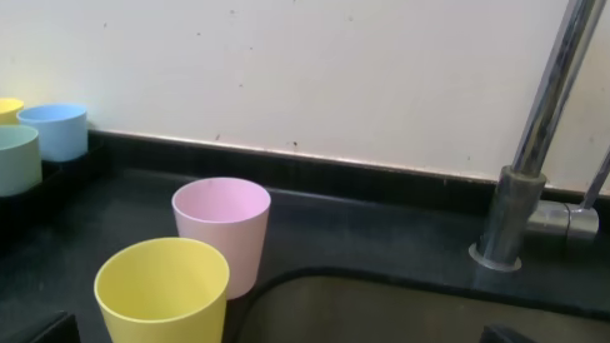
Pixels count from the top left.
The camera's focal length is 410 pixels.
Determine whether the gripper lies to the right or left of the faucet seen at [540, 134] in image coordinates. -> left
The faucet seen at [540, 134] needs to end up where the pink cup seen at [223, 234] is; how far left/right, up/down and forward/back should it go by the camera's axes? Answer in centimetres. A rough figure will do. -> 26 centimetres to the left / 8 centimetres down / 4 centimetres back
